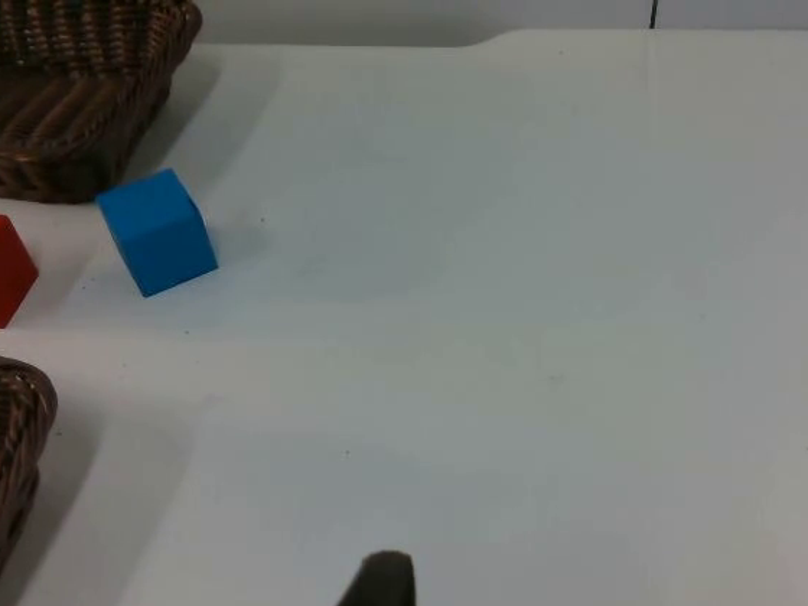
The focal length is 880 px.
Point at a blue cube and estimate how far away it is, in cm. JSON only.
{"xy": [159, 230], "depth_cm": 52.1}
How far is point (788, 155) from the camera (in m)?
0.61
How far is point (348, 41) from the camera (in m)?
0.76
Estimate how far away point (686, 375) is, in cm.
49.0
